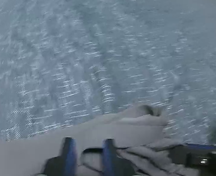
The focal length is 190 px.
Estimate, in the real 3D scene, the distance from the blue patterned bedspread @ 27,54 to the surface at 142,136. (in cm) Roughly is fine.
17 cm

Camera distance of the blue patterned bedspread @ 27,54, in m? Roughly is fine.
0.22 m

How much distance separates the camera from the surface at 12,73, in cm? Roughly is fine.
19 cm

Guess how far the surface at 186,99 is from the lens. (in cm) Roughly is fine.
25 cm

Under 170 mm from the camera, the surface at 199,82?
no

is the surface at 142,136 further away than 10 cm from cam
yes

